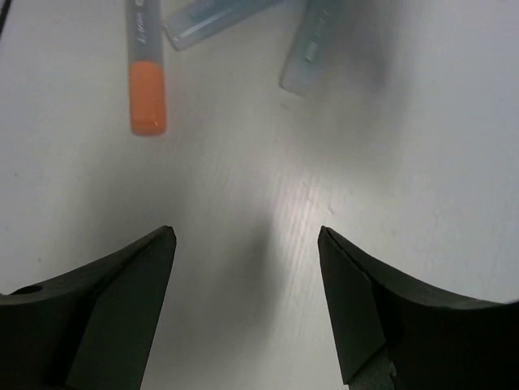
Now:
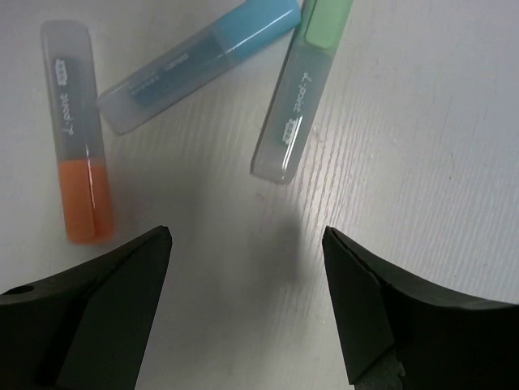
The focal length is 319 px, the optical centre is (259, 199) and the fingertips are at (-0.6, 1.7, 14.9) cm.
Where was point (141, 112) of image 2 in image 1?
[196, 32]
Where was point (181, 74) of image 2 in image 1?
[230, 4]
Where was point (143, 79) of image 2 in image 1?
[202, 5]
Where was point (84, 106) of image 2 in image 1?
[154, 24]
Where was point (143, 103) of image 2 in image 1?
[199, 24]
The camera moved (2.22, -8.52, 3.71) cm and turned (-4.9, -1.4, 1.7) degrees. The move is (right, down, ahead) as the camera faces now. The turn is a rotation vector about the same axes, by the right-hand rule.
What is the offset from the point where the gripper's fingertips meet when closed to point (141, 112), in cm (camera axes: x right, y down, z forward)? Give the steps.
In image 1: (196, 32)
Lens distortion: small
Corrected for the turn = (196, 32) rotated by (4.9, 1.4, -1.7) degrees = (196, -2)
Parallax in y = -2 - 112 = -114 px
Pixels from centre = -2 - 199 = -201 px
Depth = (focal length * move down - pixels from centre * move ahead) / parallax = (319 * (-8.52) - (-201) * 3.71) / (-114) = (-2717.88 - (-745.71)) / (-114) = -1972.17 / (-114) = 17.3 cm
Right of the camera = (x - centre x) * depth / focal length = (141 - 259) * 17.3 / 319 = -6.4 cm
Down from the camera = (y - centre y) * depth / focal length = (112 - 199) * 17.3 / 319 = -4.7 cm
From the fingertips = (right, down, depth) - fingertips = (-6.4, -4.7, 17.3) - (-0.6, 1.7, 14.9) = (-5.8, -6.4, 2.4) cm
Between the fingers? no
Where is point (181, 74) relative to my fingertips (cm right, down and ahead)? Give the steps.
In image 1: (230, 4)
Lens distortion: small
Corrected for the turn = (230, 4) rotated by (4.9, 1.4, -1.7) degrees = (230, -34)
Parallax in y = -34 - 74 = -108 px
Pixels from centre = -34 - 199 = -233 px
Depth = (focal length * move down - pixels from centre * move ahead) / parallax = (319 * (-8.52) - (-233) * 3.71) / (-108) = (-2717.88 - (-864.43)) / (-108) = -1853.45 / (-108) = 17.2 cm
Right of the camera = (x - centre x) * depth / focal length = (181 - 259) * 17.2 / 319 = -4.2 cm
Down from the camera = (y - centre y) * depth / focal length = (74 - 199) * 17.2 / 319 = -6.7 cm
From the fingertips = (right, down, depth) - fingertips = (-4.2, -6.7, 17.2) - (-0.6, 1.7, 14.9) = (-3.6, -8.4, 2.3) cm
Between the fingers? no
